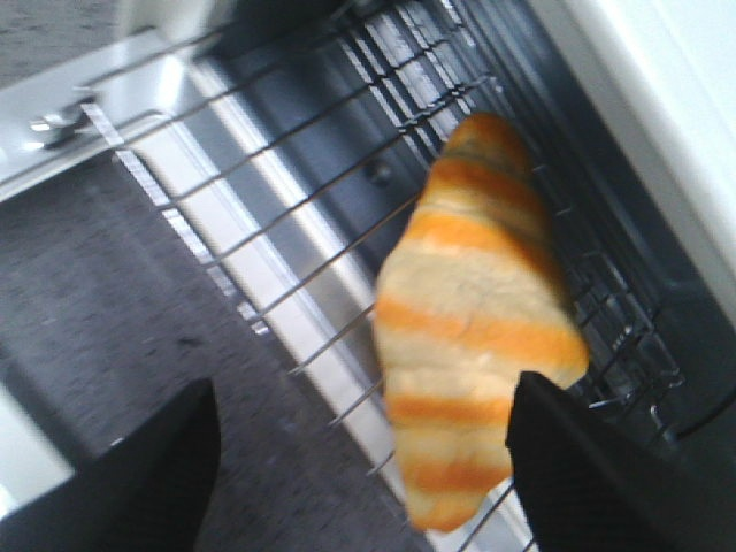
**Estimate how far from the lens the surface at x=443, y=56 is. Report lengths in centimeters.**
It's about 32.3 centimeters away.

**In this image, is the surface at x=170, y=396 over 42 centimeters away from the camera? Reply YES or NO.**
NO

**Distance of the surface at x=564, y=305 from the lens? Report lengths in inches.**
Maybe 7.7 inches.

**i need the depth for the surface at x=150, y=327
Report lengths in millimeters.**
Looks like 248 millimeters.

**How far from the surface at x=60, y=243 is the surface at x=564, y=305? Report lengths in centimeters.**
Looks like 20.3 centimeters.

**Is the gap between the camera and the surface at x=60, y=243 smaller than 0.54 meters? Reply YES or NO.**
YES

